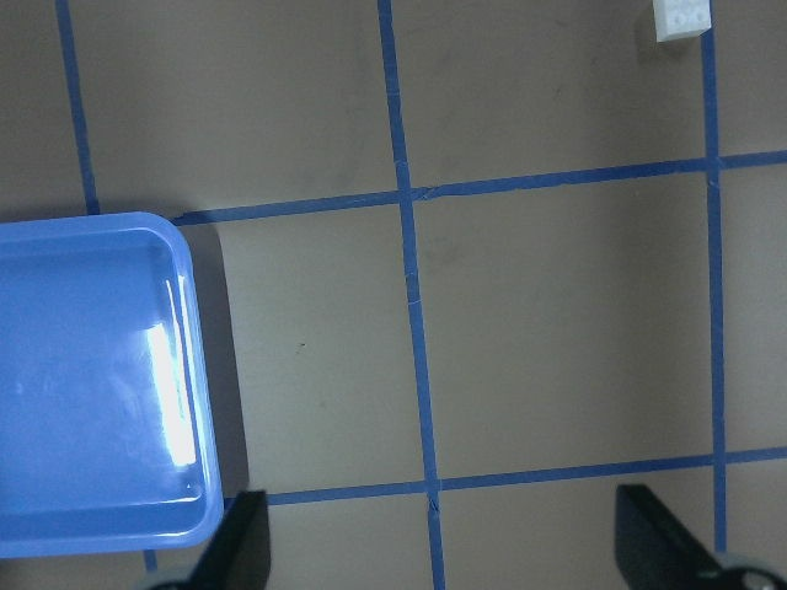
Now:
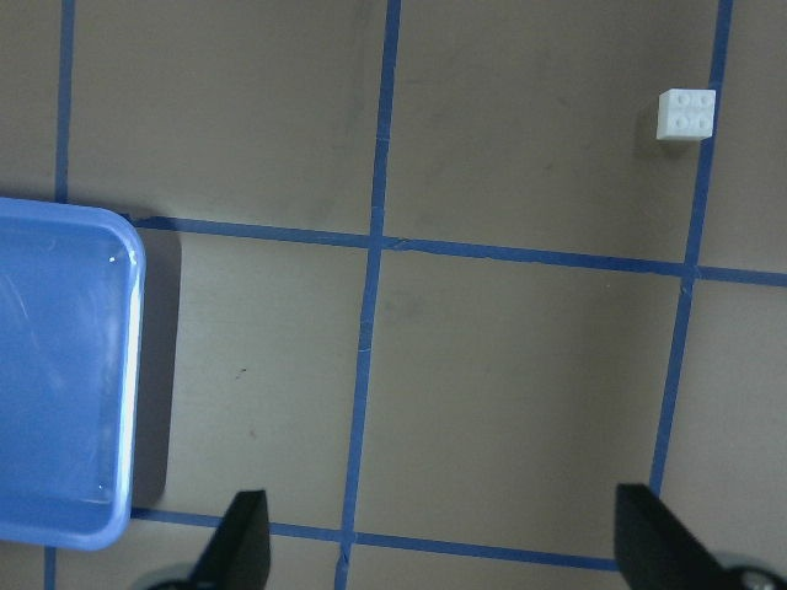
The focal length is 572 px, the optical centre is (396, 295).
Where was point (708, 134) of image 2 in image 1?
[708, 26]
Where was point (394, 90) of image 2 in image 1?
[395, 43]
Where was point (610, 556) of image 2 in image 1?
[687, 454]
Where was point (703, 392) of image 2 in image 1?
[747, 278]
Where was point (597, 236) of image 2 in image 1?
[617, 147]
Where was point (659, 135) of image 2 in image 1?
[660, 37]
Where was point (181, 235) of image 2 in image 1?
[217, 226]
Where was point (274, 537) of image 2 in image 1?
[362, 500]
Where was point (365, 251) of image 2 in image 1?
[397, 206]
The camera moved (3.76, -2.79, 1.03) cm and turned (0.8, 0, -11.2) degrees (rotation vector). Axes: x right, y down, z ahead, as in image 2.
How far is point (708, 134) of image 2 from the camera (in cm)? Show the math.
Same point in image 1: (708, 26)
Lens distortion: small
Without the rotation = (708, 26) rotated by (-0.8, 0, 11.2) degrees = (752, 101)
Parallax in x = 752 - 708 = 44 px
Pixels from centre = 752 - 396 = 356 px
Depth = (focal length * move right - pixels from centre * move ahead) / parallax = (572 * 3.76 - 356 * 1.03) / 44 = (2150.72 - 366.68) / 44 = 1784.04 / 44 = 40.5 cm
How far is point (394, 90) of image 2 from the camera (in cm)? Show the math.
Same point in image 1: (395, 43)
Lens distortion: small
Without the rotation = (395, 43) rotated by (-0.8, 0, 11.2) degrees = (443, 57)
Parallax in x = 443 - 394 = 49 px
Pixels from centre = 443 - 396 = 47 px
Depth = (focal length * move right - pixels from centre * move ahead) / parallax = (572 * 3.76 - 47 * 1.03) / 49 = (2150.72 - 48.41) / 49 = 2102.31 / 49 = 42.9 cm
